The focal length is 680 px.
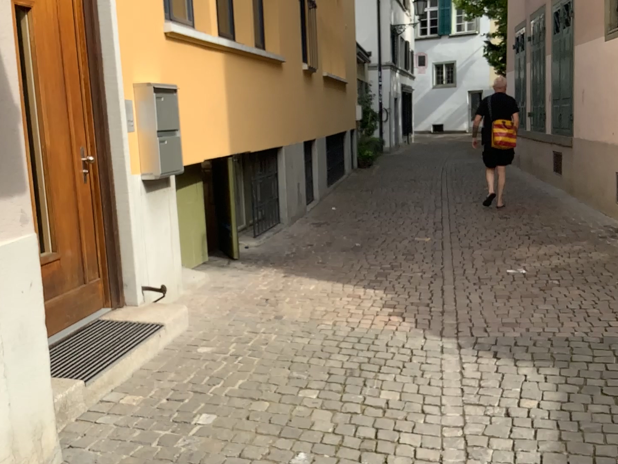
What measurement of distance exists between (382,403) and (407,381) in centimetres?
33

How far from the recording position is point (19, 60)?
368cm

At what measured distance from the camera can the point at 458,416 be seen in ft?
11.0

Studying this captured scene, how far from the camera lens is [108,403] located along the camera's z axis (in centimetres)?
339

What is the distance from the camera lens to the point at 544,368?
3.86 meters

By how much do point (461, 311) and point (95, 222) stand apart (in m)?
2.63

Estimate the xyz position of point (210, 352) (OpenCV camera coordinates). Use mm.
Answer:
(-597, 733, 4124)

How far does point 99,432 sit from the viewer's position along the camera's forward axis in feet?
10.2

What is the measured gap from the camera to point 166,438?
308 centimetres

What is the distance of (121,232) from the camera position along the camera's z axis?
4.56m

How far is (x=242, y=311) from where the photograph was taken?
4.91m

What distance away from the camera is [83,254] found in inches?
168

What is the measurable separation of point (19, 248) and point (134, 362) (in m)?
1.45

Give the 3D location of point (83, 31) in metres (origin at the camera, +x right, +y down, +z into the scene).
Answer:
(-1.43, -1.26, 4.24)

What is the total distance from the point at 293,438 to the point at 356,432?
30cm

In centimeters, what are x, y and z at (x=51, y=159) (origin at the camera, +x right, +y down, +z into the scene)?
(-152, -43, 397)
